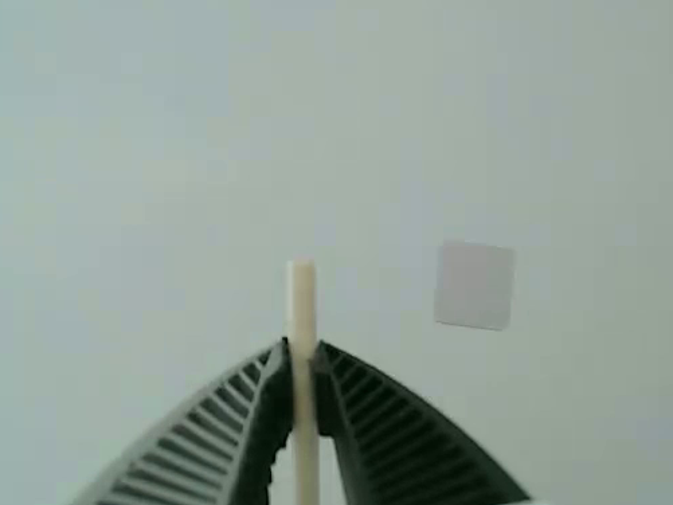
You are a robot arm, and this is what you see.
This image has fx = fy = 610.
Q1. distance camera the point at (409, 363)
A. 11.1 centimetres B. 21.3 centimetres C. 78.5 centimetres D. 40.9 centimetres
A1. D. 40.9 centimetres

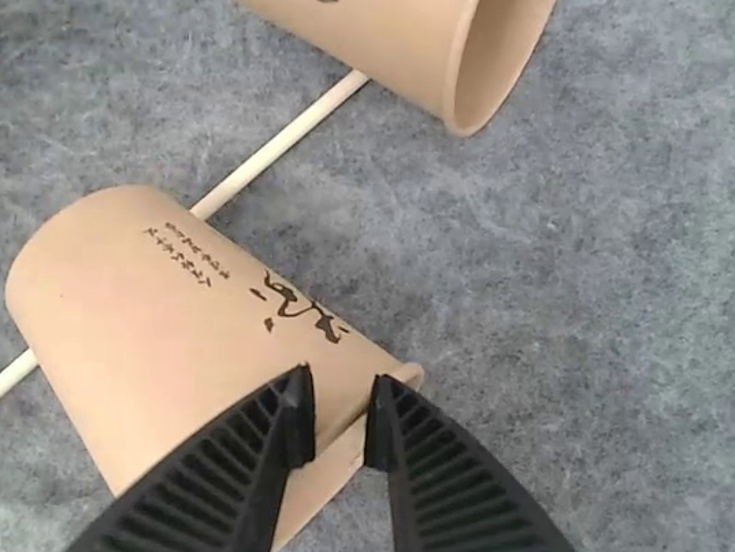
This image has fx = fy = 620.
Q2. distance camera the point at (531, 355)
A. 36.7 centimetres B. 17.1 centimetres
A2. B. 17.1 centimetres

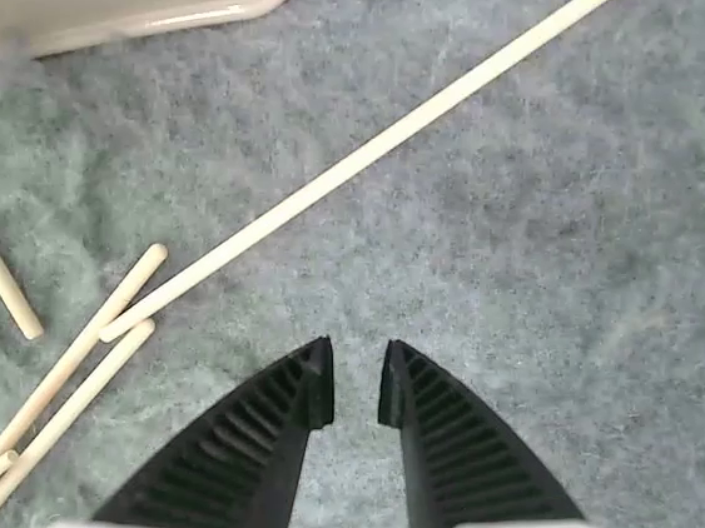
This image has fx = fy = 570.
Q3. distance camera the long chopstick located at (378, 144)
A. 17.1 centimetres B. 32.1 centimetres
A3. A. 17.1 centimetres

